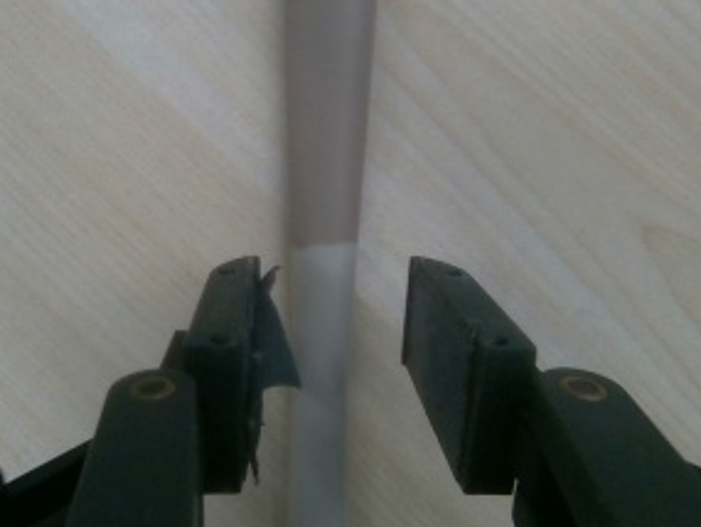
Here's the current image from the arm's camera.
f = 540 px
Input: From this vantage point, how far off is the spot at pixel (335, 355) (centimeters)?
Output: 13.4 centimeters
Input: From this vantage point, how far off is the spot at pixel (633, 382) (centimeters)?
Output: 15.0 centimeters
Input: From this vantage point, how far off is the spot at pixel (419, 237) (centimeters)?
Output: 14.4 centimeters
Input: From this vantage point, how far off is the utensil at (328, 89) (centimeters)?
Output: 14.0 centimeters
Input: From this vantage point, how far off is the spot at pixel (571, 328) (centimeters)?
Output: 14.8 centimeters
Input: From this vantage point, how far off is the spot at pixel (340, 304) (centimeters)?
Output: 13.5 centimeters
